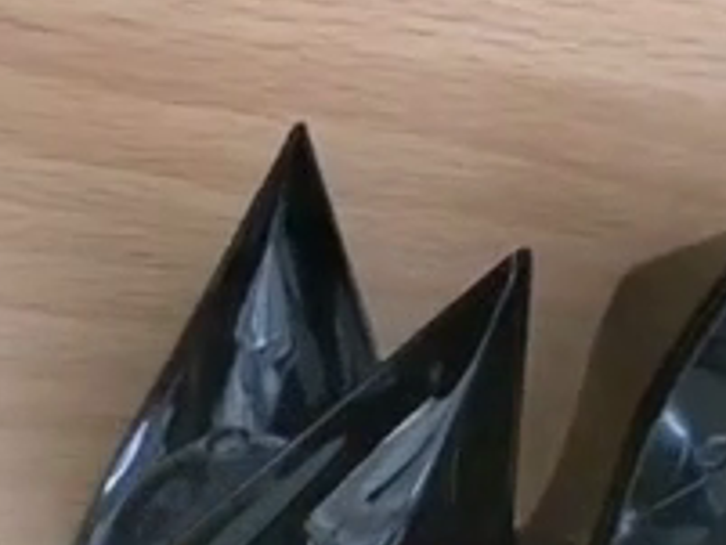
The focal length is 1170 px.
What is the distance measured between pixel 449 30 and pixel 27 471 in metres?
0.078

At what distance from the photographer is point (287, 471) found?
0.119 meters

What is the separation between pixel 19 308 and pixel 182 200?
2.4 centimetres

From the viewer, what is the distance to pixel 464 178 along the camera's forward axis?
155 millimetres

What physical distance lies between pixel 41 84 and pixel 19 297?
26 millimetres

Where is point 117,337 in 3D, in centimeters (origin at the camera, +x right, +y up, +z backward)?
(-3.1, -0.9, -14.9)

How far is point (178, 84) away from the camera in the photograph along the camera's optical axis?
13.9cm

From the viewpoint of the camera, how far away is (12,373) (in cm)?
14.6

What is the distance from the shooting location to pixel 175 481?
0.436 ft

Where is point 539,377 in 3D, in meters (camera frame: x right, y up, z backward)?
(0.026, -0.016, -0.172)

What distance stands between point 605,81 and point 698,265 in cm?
2.7

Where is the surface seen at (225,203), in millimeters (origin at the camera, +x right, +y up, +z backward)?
(-17, 8, -147)

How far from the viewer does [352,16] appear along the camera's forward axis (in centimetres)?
14.2

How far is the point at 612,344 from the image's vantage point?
0.166m

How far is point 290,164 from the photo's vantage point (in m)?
0.144

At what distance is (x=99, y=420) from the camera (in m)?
0.153
